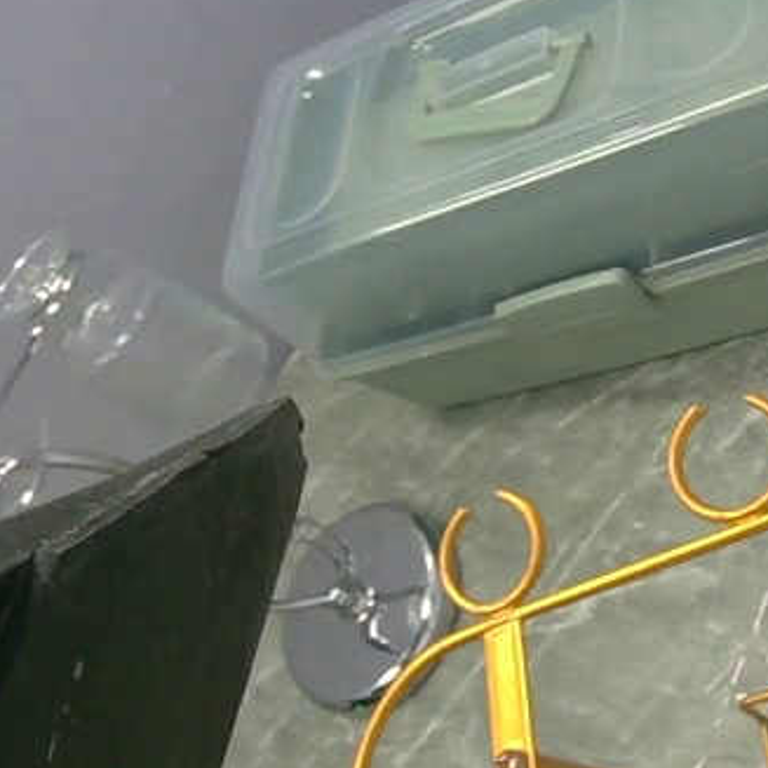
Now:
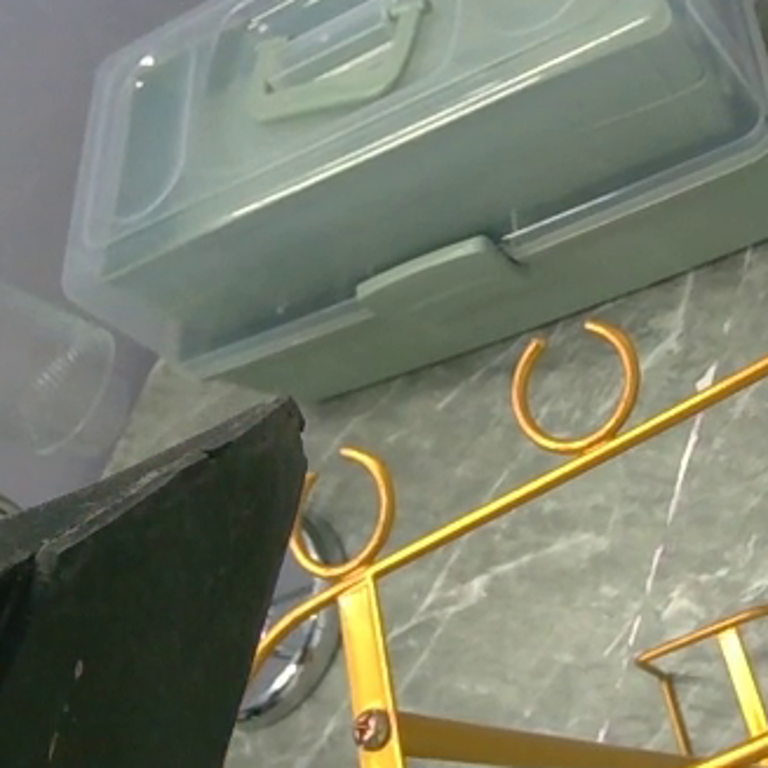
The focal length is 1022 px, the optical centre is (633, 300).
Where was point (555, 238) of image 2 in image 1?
[692, 275]
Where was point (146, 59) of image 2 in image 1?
[314, 72]
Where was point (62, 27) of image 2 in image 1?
[236, 30]
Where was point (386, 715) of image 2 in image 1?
[526, 757]
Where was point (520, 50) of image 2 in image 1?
[676, 92]
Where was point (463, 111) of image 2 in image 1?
[616, 147]
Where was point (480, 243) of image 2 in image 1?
[618, 274]
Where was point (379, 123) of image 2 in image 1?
[533, 152]
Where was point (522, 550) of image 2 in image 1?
hidden
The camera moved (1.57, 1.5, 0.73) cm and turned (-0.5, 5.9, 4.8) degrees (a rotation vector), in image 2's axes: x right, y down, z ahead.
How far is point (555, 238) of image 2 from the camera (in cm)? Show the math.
In image 1: (692, 275)
Lens distortion: small
Without the rotation = (692, 275) rotated by (0.5, -5.9, -4.8) degrees = (584, 266)
Parallax in x = 584 − 555 = 29 px
Pixels from centre = 584 − 633 = -49 px
Depth = (focal length × move right − pixels from centre × move ahead) / parallax = (1022 × 1.57 − (-49) × 0.73) / 29 = (1604.54 − (-35.77)) / 29 = 1640.31 / 29 = 56.6 cm
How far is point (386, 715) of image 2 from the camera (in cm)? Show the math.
In image 1: (526, 757)
Lens distortion: small
Without the rotation = (526, 757) rotated by (0.5, -5.9, -4.8) degrees = (458, 765)
Parallax in x = 458 − 386 = 72 px
Pixels from centre = 458 − 633 = -175 px
Depth = (focal length × move right − pixels from centre × move ahead) / parallax = (1022 × 1.57 − (-175) × 0.73) / 72 = (1604.54 − (-127.75)) / 72 = 1732.29 / 72 = 24.1 cm
